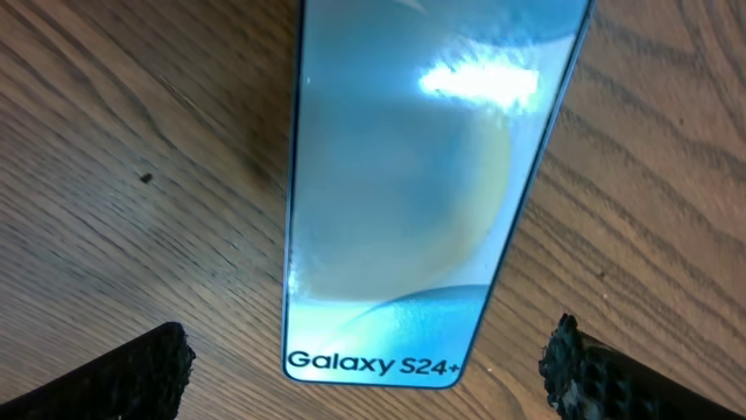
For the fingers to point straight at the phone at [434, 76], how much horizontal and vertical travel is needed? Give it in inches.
It needs 0.7 inches right and 2.3 inches up.
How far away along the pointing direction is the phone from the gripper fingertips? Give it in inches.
1.5 inches.
